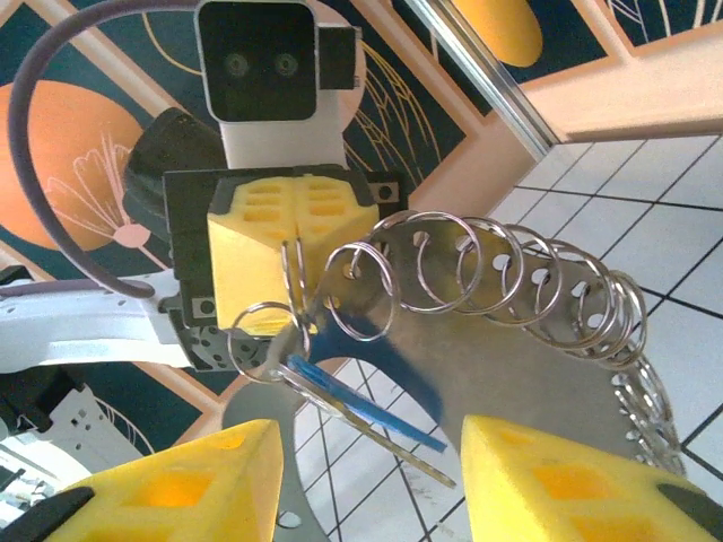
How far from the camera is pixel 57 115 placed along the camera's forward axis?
0.67 m

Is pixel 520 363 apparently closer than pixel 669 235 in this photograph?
Yes

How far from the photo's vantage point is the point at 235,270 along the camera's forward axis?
123mm

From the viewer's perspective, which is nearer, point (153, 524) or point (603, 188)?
point (153, 524)

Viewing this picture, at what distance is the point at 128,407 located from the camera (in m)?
0.80

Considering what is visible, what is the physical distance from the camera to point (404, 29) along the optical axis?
73.2cm

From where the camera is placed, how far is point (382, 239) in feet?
0.38

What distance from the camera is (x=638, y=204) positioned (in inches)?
19.51

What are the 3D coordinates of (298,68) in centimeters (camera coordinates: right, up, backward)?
(-2.4, 7.8, -16.8)

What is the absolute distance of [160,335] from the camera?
0.989 feet

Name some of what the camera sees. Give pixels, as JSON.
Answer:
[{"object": "key", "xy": [382, 416]}]

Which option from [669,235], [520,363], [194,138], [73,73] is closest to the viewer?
[520,363]

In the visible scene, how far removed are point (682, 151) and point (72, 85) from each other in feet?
2.71

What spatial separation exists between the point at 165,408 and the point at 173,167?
0.70 m

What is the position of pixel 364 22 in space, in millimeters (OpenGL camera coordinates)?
(5, 412, -719)

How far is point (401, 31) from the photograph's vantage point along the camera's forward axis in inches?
28.80

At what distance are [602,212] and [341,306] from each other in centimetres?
52.2

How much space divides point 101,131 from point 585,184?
722 millimetres
